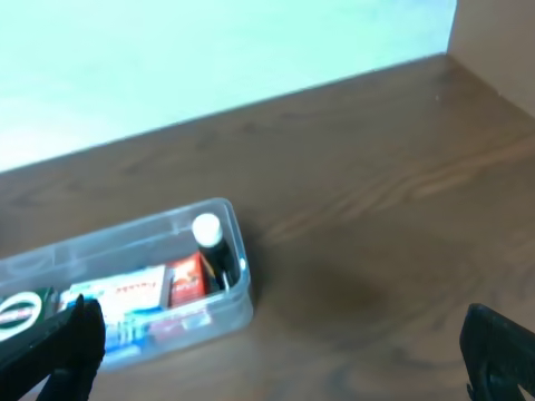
required lateral move for the container at (153, 240): Left.
the container at (153, 240) distance from lens: 43.7cm.
finger-to-dark bottle at (207, 230) gap: 29.2cm.
